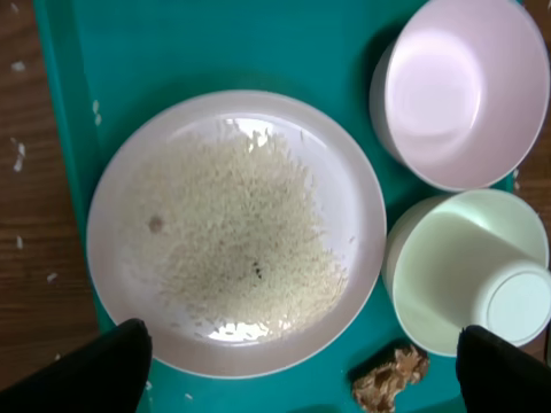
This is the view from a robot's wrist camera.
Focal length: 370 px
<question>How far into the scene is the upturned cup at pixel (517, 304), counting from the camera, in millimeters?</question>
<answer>~203 mm.</answer>
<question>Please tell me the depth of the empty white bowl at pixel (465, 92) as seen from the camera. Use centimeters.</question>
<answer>~25.8 cm.</answer>
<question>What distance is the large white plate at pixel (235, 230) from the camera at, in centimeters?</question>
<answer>~25.2 cm.</answer>
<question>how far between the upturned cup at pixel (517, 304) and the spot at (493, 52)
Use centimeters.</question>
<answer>~16.2 cm.</answer>
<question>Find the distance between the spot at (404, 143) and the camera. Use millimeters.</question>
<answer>~261 mm.</answer>
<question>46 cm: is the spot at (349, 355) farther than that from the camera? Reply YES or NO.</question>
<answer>NO.</answer>
